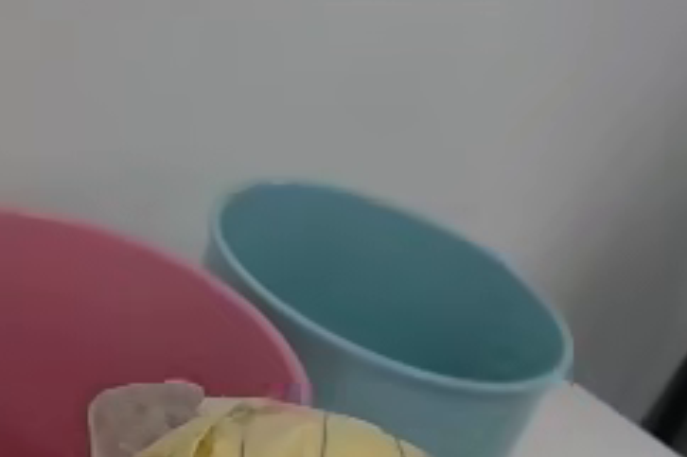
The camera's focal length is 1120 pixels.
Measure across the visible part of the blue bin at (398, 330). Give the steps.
Real size ≈ 15.3 cm
Opposite edges: (217, 214), (535, 408)
Size in pixels = √((535 - 217)² + (408 - 214)²) = 373 px
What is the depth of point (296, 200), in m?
0.52
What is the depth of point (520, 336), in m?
0.50
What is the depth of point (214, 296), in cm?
41.3
